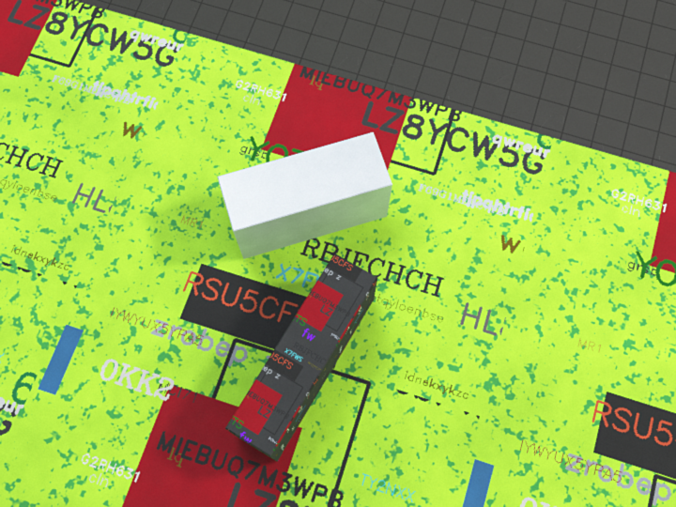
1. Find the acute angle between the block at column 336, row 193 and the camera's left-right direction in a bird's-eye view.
around 18 deg
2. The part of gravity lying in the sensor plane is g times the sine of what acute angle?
around 18 deg
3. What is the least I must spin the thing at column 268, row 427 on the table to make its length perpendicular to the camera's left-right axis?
around 30 deg
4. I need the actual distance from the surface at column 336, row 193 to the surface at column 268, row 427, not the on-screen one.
around 157 millimeters
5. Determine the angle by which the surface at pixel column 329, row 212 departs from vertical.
around 0 deg
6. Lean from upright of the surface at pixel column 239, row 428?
around 89 deg
